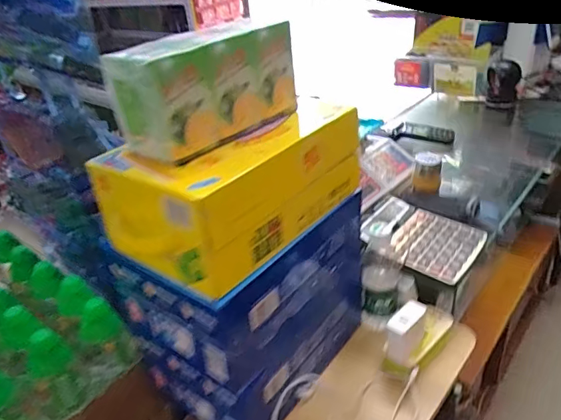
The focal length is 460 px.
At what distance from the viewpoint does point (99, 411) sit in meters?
0.635

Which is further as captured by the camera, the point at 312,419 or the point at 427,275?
the point at 427,275

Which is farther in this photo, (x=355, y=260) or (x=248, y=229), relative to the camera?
(x=355, y=260)

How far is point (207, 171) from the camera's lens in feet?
1.502

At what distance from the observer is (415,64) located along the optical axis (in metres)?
1.467

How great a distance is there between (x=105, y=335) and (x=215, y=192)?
359 mm

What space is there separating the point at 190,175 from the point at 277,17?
1.975 m

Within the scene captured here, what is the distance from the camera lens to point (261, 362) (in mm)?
536

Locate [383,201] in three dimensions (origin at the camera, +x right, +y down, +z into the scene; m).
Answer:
(0.193, -0.016, 0.858)

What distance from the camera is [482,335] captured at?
117.9cm

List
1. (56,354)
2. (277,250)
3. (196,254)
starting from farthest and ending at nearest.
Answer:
(56,354) → (277,250) → (196,254)

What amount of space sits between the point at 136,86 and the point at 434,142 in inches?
35.79

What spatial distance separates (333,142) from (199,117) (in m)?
0.161

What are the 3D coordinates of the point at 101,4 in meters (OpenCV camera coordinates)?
(-0.846, -0.970, 2.166)

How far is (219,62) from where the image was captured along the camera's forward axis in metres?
0.456

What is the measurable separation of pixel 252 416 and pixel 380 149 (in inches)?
25.02

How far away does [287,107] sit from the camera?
21.64 inches

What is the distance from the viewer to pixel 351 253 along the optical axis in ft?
2.134

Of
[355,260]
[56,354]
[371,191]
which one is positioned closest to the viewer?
[56,354]

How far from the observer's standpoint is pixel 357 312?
72.7 cm

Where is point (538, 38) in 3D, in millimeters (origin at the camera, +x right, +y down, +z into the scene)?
(748, -498, 1332)

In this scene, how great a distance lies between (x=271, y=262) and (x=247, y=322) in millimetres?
69

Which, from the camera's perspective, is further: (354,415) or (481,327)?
(481,327)
